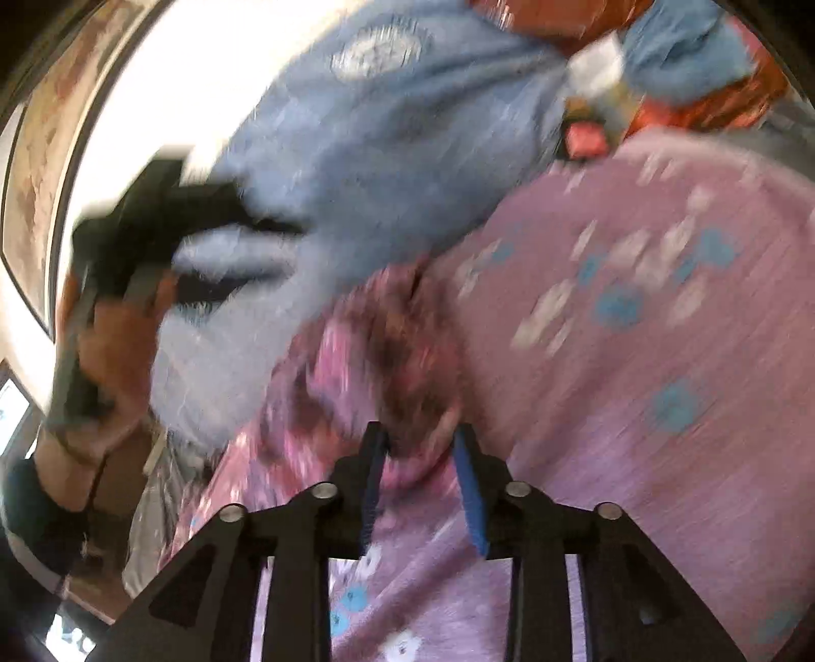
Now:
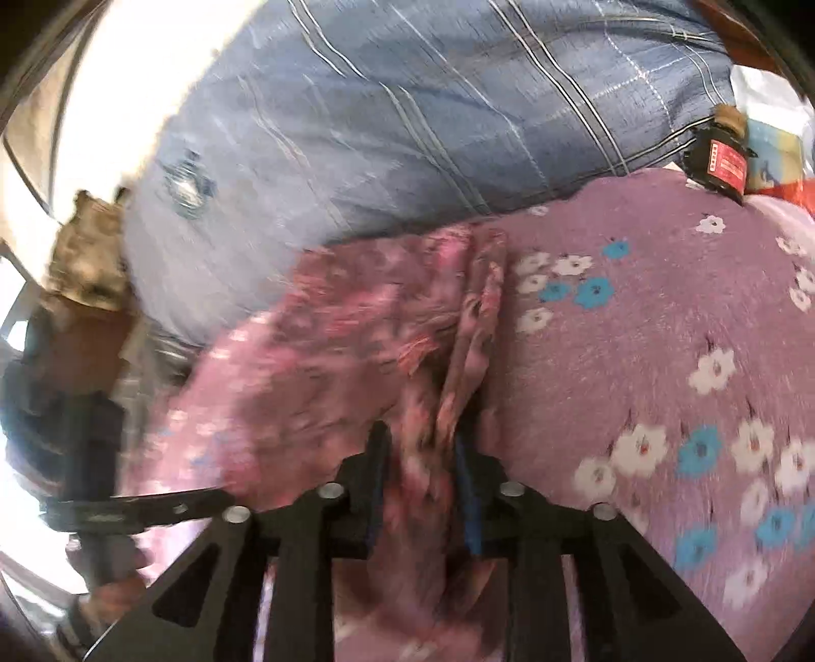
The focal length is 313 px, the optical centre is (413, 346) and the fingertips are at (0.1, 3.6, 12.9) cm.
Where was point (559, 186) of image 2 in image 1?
[479, 215]
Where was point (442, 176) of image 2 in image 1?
[393, 238]
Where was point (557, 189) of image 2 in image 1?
[477, 219]
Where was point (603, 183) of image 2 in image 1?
[507, 198]
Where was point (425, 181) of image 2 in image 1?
[381, 245]
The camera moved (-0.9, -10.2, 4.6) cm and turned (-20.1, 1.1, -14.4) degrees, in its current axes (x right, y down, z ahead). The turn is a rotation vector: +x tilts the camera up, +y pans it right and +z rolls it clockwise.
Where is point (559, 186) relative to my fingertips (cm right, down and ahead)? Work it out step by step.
Match in image 1: (479, 215)
Lens distortion: too large to triangulate
Depth: about 25.1 cm
Right of the camera: about 14.3 cm
Down from the camera: about -15.7 cm
Offset = (right, down, depth) - fingertips = (14.3, -15.7, 25.1) - (0.1, 3.6, 12.9) = (14.2, -19.3, 12.2) cm
Would closing now pinch that exact spot? no
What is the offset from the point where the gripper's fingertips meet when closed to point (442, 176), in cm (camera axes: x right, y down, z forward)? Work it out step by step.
Match in image 1: (393, 238)
Lens distortion: too large to triangulate
Depth: about 28.1 cm
Right of the camera: about 3.0 cm
Down from the camera: about -17.2 cm
Offset = (right, down, depth) - fingertips = (3.0, -17.2, 28.1) - (0.1, 3.6, 12.9) = (2.9, -20.8, 15.2) cm
Would closing now pinch that exact spot? no
